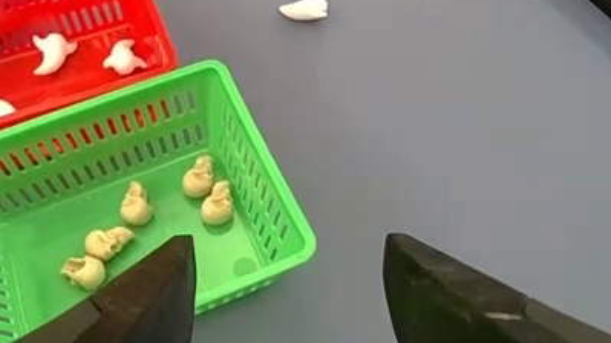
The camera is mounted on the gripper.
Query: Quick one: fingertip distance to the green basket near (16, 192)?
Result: 7.5 inches
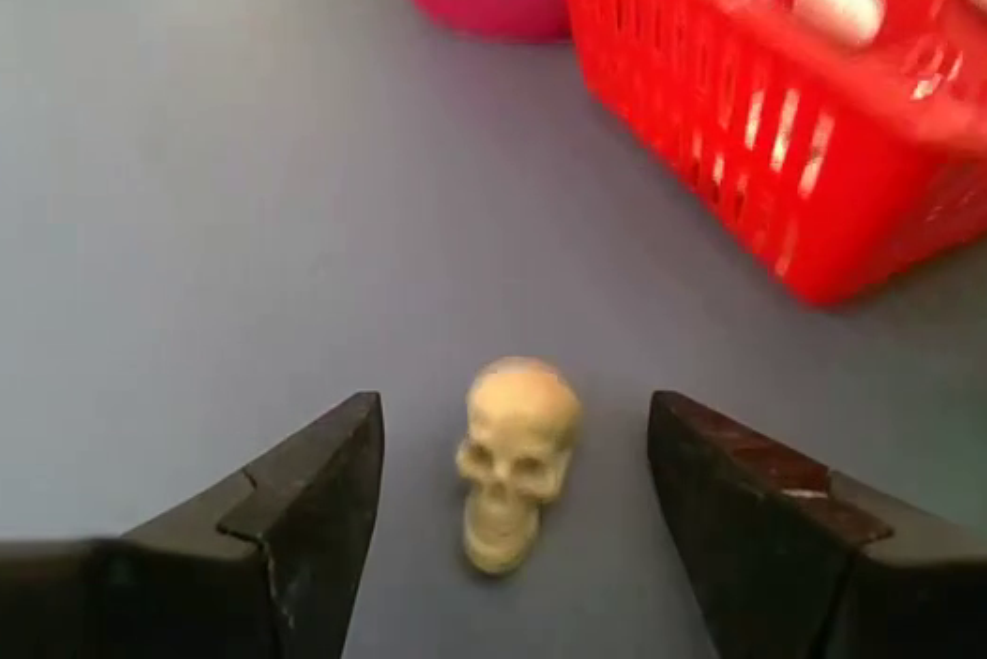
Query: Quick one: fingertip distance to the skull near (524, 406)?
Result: 0.4 inches
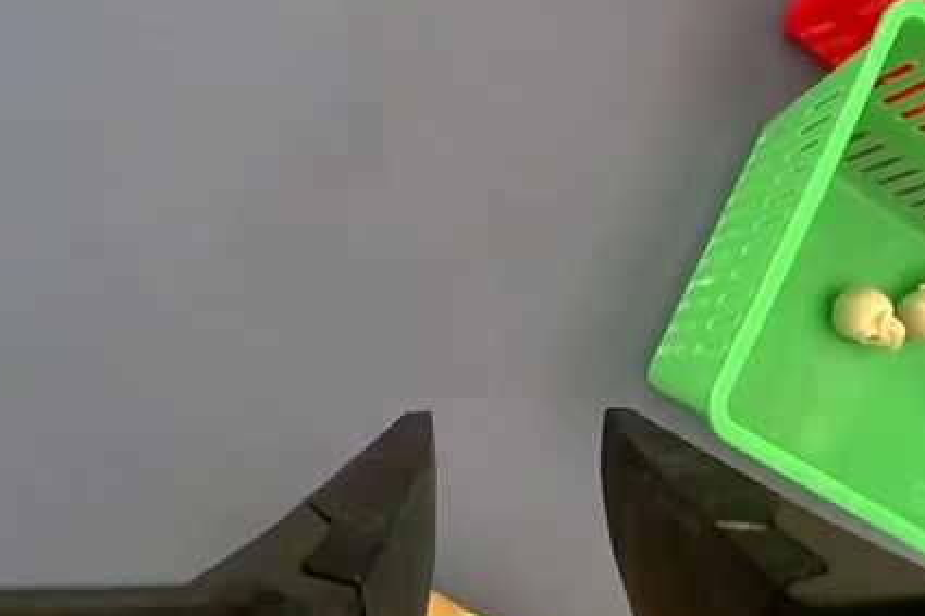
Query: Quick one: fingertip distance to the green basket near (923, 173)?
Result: 6.9 inches
